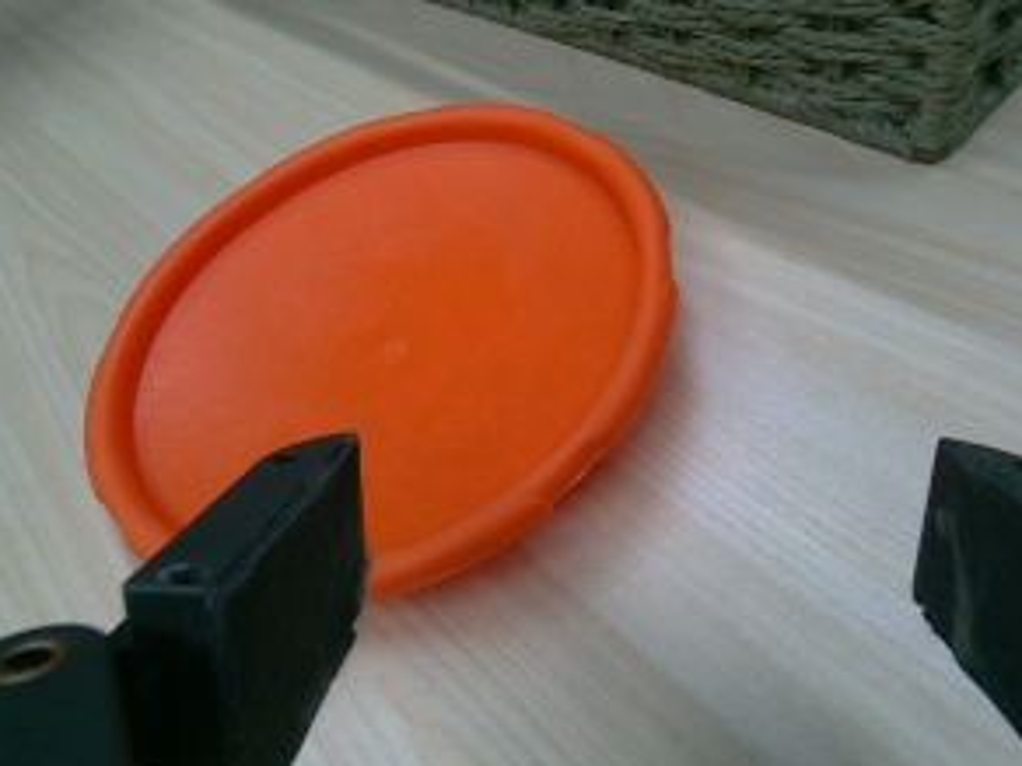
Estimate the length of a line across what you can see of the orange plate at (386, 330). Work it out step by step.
Real size: about 14.2 cm
Edge pixels: (127, 533), (648, 186)
Size in the image = sqrt((648 - 127)^2 + (533 - 186)^2) = 626 px
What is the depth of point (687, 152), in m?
0.220
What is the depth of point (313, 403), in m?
0.193
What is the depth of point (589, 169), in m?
0.200
